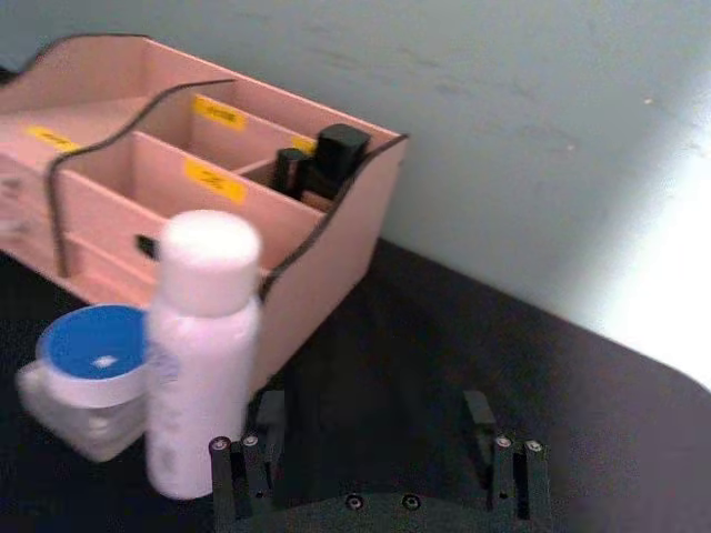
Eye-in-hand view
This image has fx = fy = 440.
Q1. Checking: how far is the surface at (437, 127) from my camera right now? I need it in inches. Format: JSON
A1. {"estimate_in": 16.7}

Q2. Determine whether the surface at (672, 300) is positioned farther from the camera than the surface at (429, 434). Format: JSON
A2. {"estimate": true}

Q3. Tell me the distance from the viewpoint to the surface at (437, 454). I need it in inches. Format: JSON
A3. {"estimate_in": 10.8}

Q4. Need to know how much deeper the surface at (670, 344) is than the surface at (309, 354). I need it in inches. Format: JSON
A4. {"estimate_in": 4.2}

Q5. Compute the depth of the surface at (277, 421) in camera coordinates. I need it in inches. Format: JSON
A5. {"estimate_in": 5.7}

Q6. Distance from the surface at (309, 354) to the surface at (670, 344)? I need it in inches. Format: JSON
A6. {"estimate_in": 14.1}

